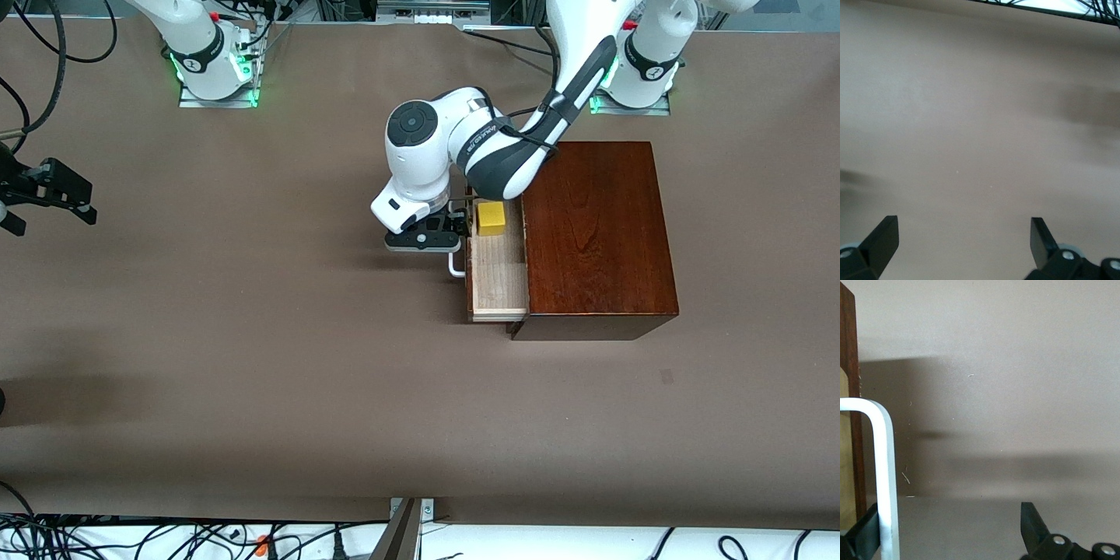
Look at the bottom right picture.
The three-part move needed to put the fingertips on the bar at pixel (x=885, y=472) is 3.8cm to the left, 3.6cm up and 3.0cm back.
